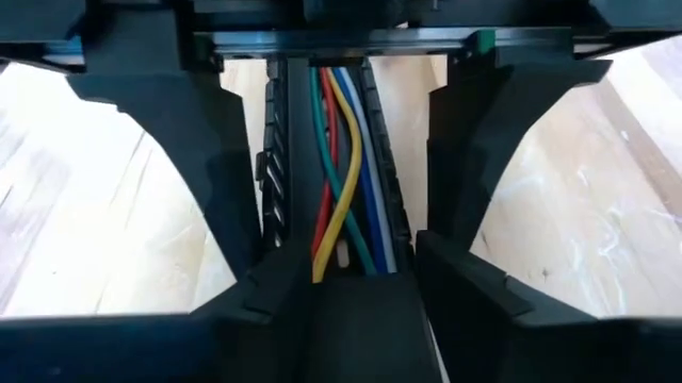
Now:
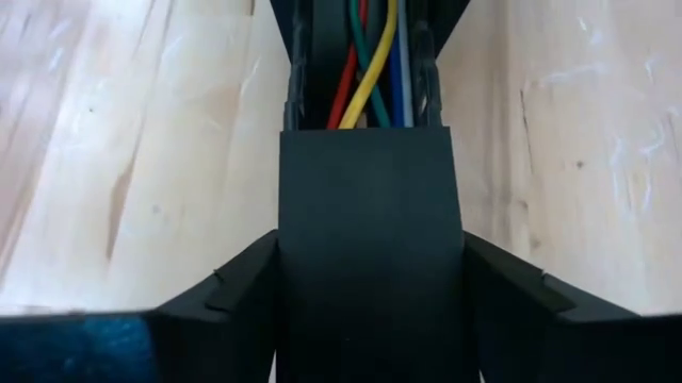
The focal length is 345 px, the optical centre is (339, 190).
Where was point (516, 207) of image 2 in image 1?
hidden
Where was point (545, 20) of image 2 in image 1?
hidden
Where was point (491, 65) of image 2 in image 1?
hidden
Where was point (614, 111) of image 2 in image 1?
[564, 216]
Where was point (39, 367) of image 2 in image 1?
on the gripper
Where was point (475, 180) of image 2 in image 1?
hidden
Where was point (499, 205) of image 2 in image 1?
hidden
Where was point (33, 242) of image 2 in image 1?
out of view
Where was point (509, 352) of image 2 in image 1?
on the gripper
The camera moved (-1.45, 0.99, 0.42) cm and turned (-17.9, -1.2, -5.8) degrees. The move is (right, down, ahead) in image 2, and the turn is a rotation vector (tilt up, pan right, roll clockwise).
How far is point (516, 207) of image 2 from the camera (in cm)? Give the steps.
Same point in image 1: hidden, so can't triangulate
Depth by eye ≈ 15.4 cm
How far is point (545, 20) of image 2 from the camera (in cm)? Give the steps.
Same point in image 1: hidden, so can't triangulate
Depth by eye ≈ 18.6 cm
